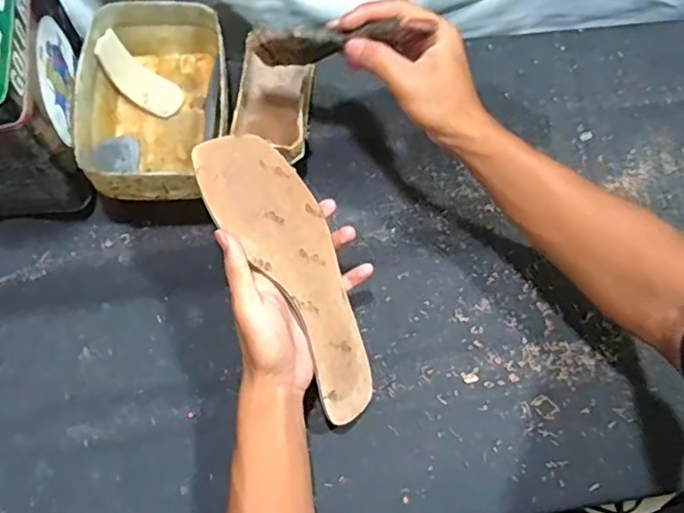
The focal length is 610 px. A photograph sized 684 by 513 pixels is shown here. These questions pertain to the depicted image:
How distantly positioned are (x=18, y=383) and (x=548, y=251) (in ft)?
1.47

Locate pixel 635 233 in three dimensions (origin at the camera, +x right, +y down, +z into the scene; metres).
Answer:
(0.212, -0.017, 0.442)

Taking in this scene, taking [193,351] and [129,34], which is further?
[129,34]

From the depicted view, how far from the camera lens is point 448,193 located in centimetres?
61.9

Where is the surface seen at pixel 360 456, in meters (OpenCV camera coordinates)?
(0.016, 0.165, 0.508)

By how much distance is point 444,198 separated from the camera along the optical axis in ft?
2.03

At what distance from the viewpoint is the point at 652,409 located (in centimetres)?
52.9

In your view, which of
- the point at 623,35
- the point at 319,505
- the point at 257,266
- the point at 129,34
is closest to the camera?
the point at 257,266

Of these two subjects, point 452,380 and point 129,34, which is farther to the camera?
point 129,34

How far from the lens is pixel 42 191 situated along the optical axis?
527 mm

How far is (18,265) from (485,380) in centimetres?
44.5

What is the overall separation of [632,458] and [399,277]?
0.25 m

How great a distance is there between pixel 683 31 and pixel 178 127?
1.797ft

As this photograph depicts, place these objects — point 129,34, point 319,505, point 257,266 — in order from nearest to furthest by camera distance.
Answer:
point 257,266 → point 319,505 → point 129,34

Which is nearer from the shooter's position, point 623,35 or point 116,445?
point 116,445

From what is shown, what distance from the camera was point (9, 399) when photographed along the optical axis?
1.674ft

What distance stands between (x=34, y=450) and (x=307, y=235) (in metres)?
0.28

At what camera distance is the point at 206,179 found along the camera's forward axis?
45.0cm

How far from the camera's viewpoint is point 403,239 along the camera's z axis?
59.6cm

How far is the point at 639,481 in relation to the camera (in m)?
0.51

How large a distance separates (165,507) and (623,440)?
383 mm

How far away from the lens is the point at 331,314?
1.597 ft

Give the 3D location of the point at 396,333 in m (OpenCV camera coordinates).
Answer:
(0.048, 0.068, 0.543)
